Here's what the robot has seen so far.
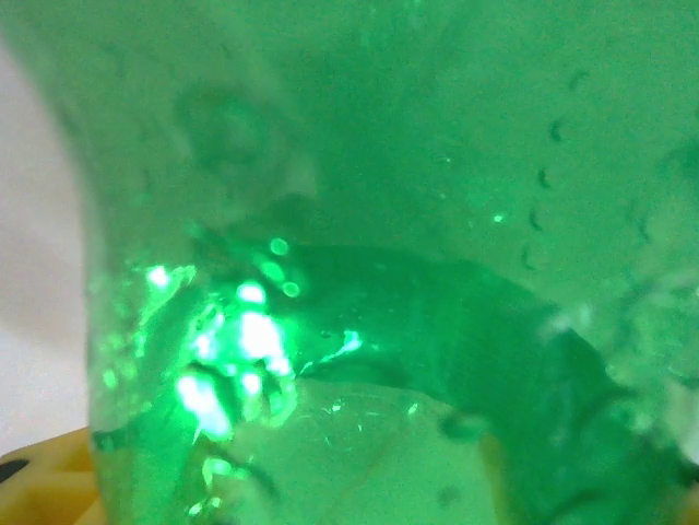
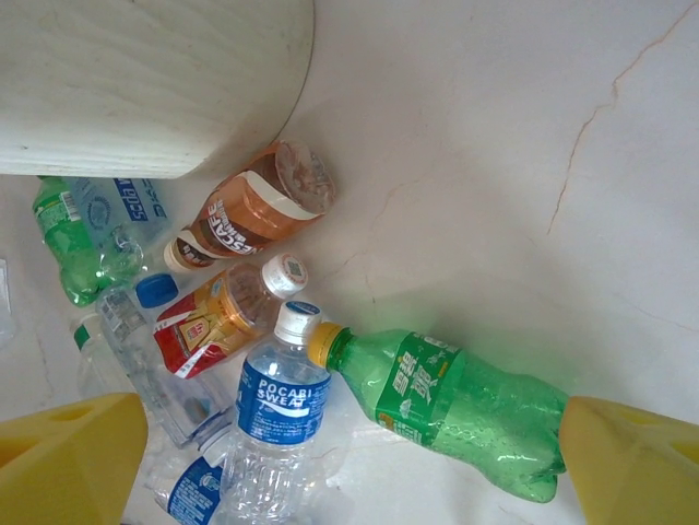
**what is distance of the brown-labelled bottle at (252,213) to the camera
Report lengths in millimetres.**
It's about 277 mm away.

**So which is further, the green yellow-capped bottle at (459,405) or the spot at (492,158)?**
The spot at (492,158) lies farther out.

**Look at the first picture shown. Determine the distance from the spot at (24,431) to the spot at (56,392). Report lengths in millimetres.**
Approximately 19 mm.

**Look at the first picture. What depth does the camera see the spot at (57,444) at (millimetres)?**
68 mm from the camera.

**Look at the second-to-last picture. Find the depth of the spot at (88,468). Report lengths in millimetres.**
The spot at (88,468) sits about 65 mm away.

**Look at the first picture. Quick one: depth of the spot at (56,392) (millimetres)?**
The spot at (56,392) sits about 113 mm away.

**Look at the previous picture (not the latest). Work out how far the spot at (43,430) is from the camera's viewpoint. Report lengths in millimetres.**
It's roughly 119 mm from the lens.

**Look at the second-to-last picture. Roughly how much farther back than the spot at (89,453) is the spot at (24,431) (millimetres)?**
51 mm farther.

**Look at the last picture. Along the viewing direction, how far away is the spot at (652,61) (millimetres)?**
Depth: 220 mm.

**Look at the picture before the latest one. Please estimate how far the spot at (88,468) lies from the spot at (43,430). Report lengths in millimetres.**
I'd say 72 mm.

